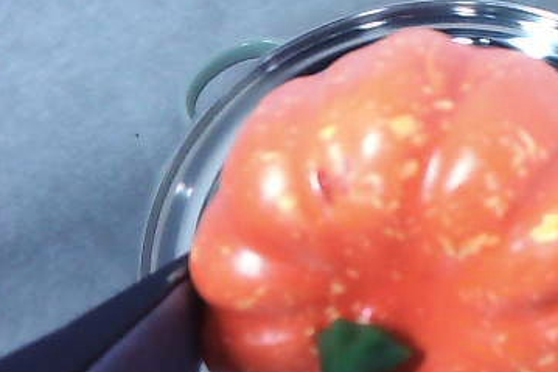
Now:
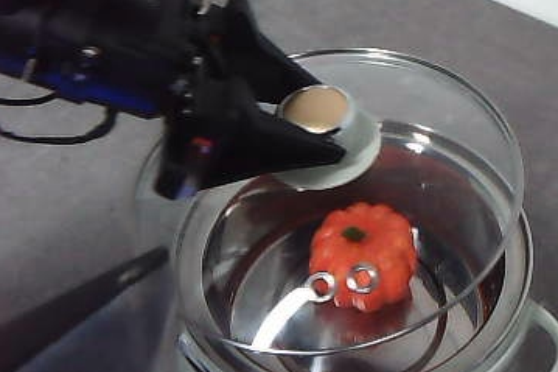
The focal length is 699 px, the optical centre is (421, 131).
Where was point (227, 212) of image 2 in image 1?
hidden
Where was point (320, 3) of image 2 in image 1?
out of view
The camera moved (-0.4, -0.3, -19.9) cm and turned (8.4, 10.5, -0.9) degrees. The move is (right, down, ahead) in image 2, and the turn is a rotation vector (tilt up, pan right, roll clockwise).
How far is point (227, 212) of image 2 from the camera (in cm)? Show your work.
Match in image 1: hidden, so can't triangulate
Depth by eye ≈ 50.9 cm
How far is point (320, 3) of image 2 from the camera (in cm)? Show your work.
Match in image 1: out of view, so can't triangulate
Depth by eye ≈ 90.9 cm
